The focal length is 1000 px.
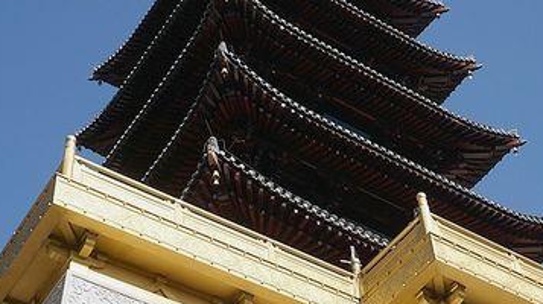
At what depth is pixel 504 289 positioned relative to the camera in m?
13.6

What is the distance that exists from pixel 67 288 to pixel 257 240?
3.17m

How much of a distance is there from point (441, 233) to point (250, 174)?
6.43 meters

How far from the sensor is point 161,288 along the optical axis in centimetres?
1307

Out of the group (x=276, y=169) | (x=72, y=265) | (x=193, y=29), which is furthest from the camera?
(x=193, y=29)

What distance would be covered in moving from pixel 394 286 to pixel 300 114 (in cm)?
890

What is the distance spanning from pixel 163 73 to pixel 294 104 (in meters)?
8.98

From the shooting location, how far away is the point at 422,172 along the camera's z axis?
23430 millimetres

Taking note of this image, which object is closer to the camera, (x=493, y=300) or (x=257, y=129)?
(x=493, y=300)

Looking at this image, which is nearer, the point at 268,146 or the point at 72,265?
the point at 72,265

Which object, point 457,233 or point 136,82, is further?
point 136,82

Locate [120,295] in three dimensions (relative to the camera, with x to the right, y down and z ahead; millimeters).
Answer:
(-1894, 1809, 12530)

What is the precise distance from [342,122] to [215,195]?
811cm

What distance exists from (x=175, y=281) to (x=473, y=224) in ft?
43.3

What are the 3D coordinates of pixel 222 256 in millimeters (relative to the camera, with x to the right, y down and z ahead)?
(-654, 1401, 13369)

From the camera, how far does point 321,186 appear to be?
23025 mm

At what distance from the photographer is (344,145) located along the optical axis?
22693 mm

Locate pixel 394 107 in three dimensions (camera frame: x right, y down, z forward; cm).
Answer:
(336, -122, 2713)

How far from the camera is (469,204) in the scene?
2455 centimetres

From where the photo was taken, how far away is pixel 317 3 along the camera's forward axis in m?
30.0

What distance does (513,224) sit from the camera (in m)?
25.1

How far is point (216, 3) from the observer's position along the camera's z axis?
25685 mm

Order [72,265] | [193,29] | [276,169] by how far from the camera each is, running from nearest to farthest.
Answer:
[72,265] → [276,169] → [193,29]
